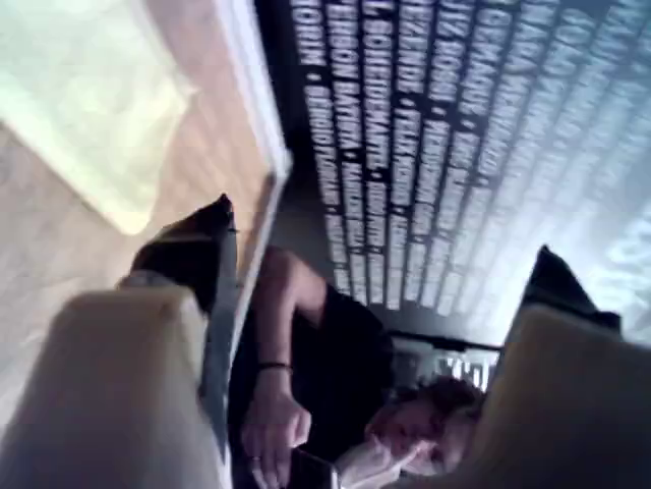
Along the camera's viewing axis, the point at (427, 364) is 173.6 cm out.
